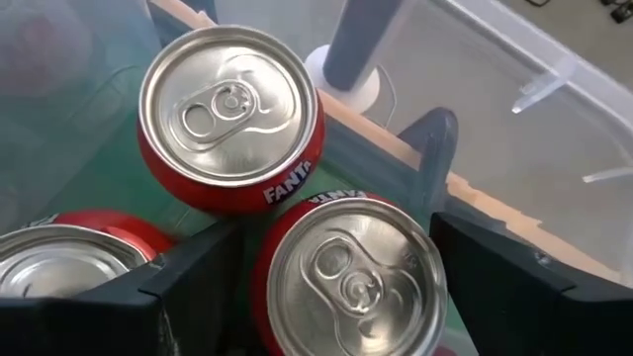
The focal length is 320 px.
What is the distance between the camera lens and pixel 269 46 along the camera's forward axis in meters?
0.100

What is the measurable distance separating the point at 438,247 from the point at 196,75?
0.302 ft

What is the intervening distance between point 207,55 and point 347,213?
0.064 meters

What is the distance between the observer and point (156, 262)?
2.79 inches

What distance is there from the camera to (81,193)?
0.196m

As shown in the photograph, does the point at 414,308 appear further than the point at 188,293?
Yes

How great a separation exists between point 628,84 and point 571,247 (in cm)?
182.1

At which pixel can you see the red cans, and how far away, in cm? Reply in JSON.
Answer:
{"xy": [229, 119], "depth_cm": 9.2}

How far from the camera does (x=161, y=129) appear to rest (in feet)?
0.296

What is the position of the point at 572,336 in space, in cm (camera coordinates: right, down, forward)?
(4.6, 2.8, 5.6)

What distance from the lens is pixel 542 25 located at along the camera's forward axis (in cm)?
147.7

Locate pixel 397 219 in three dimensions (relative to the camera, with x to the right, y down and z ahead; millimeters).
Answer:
(25, 13, 97)

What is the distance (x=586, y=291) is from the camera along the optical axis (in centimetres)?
5.7

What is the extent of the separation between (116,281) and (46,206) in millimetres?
177

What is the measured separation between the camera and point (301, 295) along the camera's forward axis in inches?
3.44

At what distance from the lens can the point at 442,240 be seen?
0.099 meters

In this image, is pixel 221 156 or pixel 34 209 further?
pixel 34 209

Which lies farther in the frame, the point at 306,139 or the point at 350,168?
the point at 350,168
